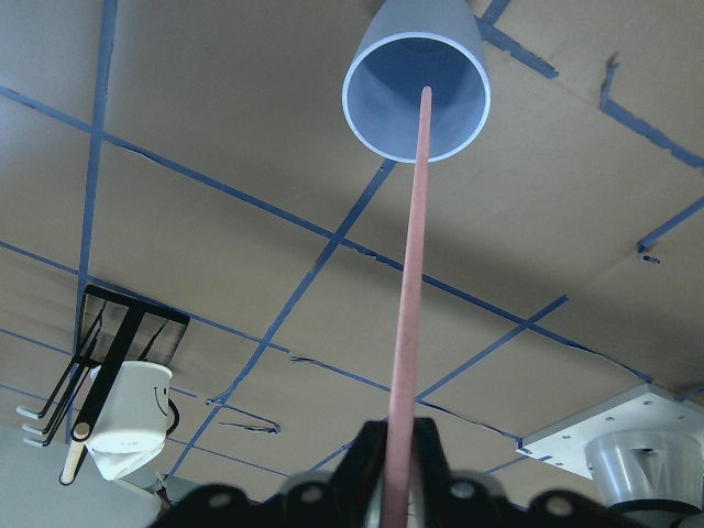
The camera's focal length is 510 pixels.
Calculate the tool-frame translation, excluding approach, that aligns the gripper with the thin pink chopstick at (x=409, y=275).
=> Right by 0.8 centimeters, up by 5.2 centimeters
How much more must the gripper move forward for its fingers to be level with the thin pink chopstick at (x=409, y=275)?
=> 3.0 centimeters
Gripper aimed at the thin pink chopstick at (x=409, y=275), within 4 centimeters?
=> No
